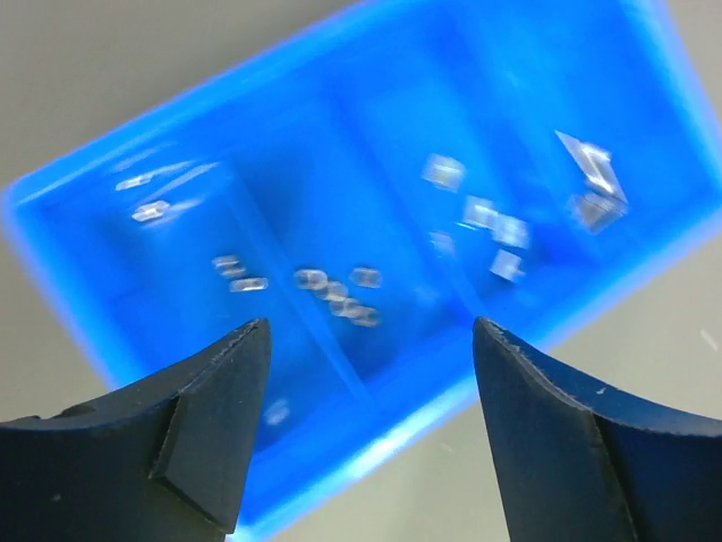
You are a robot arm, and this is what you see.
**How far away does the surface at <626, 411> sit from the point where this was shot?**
7.1 cm.

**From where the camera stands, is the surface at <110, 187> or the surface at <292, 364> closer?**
The surface at <110, 187>.

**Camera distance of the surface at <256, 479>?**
25.4 cm.

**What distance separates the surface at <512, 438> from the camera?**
10.5 cm.

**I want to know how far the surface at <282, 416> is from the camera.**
29.3 cm.

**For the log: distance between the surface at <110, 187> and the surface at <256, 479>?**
18.1 cm.

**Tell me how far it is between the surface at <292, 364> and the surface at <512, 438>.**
20.7 cm.

